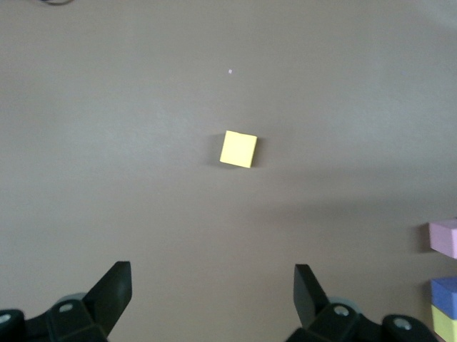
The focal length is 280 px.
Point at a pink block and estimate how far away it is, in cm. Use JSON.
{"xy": [443, 231], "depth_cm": 56.4}
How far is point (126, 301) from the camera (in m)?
0.146
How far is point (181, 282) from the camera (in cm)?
62.9
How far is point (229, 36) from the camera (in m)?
0.580
